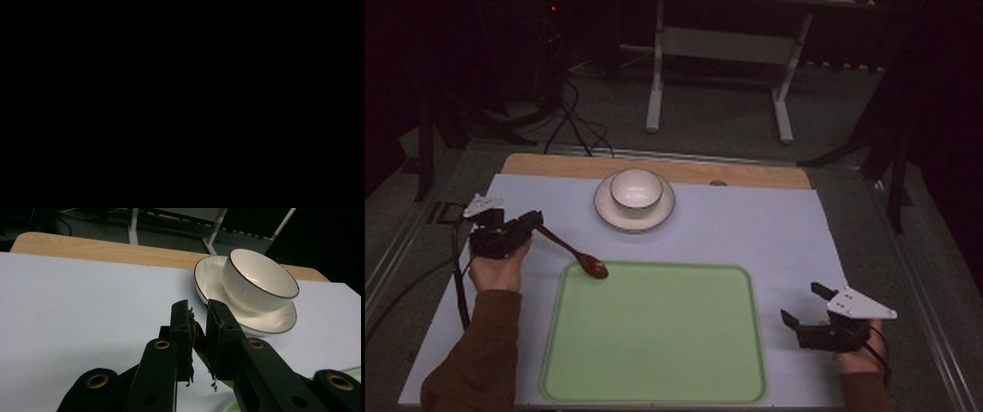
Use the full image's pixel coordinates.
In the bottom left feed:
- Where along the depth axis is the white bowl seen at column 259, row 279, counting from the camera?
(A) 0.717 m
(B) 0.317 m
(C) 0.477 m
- B
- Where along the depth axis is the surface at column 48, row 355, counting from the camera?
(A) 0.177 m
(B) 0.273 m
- A
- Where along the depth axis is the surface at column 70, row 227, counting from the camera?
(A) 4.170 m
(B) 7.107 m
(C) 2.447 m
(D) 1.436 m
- D
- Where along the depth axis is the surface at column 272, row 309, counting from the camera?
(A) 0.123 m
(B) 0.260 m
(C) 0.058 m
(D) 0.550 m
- B
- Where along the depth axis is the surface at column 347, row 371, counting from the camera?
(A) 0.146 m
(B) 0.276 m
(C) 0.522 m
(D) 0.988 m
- B
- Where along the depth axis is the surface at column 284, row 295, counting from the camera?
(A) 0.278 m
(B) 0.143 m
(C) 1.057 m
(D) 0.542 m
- A
